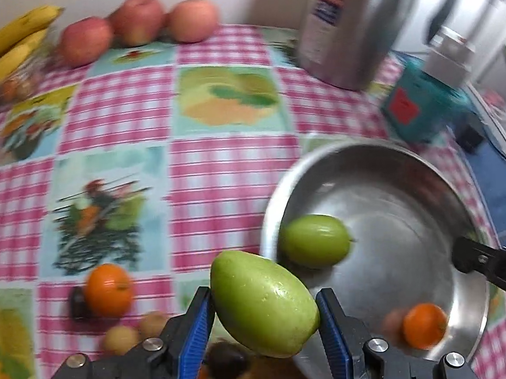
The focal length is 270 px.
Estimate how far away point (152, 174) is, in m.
0.216
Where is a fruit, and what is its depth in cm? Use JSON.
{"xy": [263, 304], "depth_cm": 9.6}
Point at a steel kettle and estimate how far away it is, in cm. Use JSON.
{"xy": [358, 20], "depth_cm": 22.2}
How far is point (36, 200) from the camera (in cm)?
18.6
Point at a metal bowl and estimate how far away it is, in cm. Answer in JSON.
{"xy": [402, 213], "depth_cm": 24.3}
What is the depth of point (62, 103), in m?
0.231
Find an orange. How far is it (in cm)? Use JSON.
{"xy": [423, 328], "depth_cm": 17.2}
